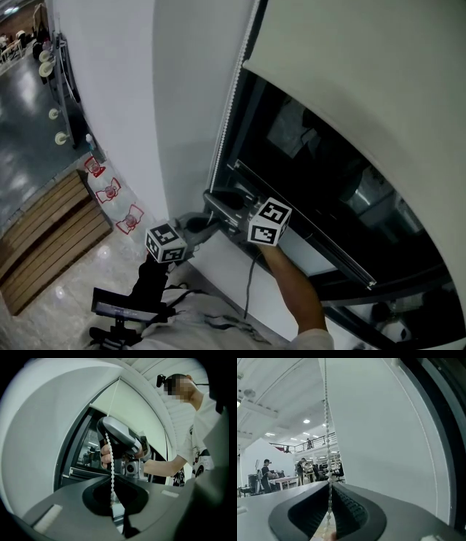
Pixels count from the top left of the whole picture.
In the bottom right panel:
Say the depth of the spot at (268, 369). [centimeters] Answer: The camera is separated from the spot at (268, 369) by 77.5 centimeters.
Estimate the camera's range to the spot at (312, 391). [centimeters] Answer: The spot at (312, 391) has a depth from the camera of 156.9 centimeters.
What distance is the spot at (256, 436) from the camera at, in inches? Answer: In camera coordinates, the spot at (256, 436) has a depth of 85.6 inches.
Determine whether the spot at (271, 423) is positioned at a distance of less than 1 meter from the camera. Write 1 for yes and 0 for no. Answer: 0
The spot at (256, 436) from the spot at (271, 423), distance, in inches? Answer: Straight-line distance, the spot at (256, 436) to the spot at (271, 423): 42.9 inches.
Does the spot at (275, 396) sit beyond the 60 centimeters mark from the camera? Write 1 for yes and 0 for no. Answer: 1
